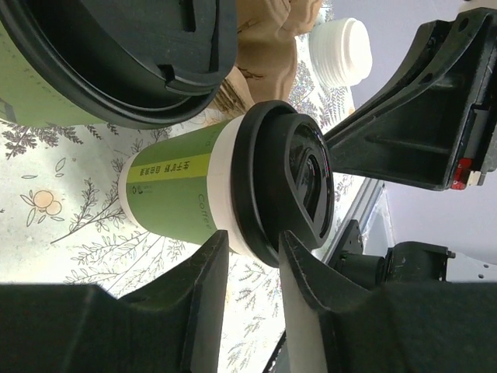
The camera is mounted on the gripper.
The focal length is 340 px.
[request] Which half of a non-mirrored copy of this photo contains the black plastic lid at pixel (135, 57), right or left?
[reply] left
[request] If the black plastic lid started tipping sideways toward the cup, which side of the black plastic lid, right or left as the camera sees it, would need a brace?
[reply] right
